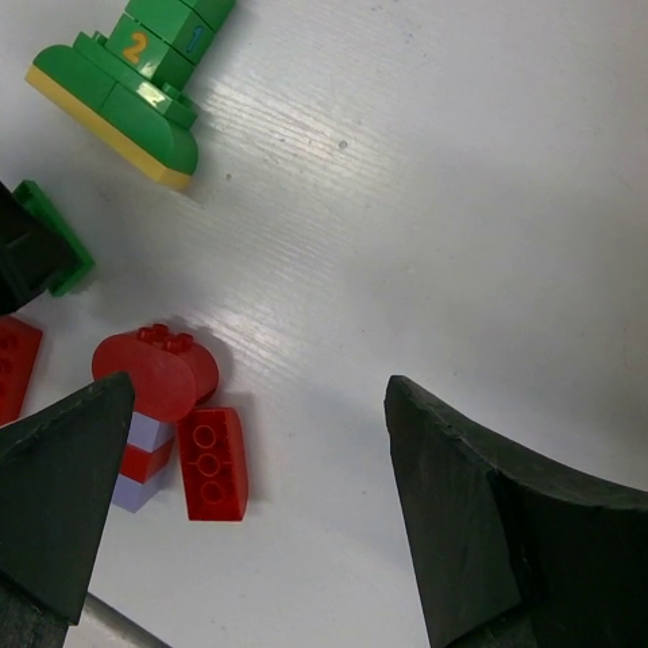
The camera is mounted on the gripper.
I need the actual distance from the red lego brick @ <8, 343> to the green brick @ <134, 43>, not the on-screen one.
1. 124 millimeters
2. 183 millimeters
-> 2.
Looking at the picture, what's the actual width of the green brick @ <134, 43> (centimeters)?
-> 1.9 centimeters
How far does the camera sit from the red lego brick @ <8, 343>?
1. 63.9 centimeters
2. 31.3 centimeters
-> 2.
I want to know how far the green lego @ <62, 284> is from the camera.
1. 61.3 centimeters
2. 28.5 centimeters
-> 2.
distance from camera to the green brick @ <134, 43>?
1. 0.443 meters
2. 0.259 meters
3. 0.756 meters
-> 2.
